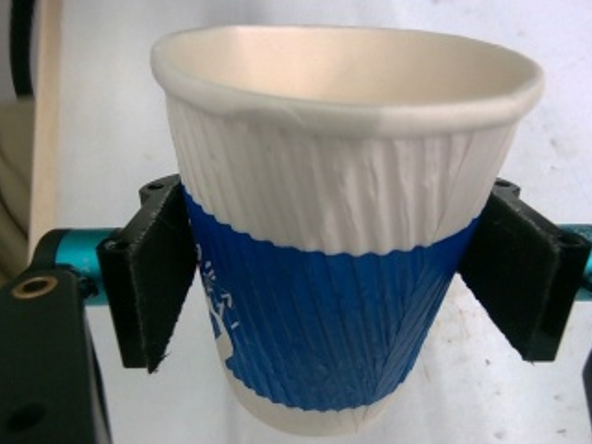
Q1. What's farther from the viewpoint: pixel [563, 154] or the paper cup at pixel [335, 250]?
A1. Pixel [563, 154] is further away.

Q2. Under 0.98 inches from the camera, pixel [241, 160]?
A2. no

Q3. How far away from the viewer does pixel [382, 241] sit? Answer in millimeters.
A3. Its depth is about 65 millimeters.

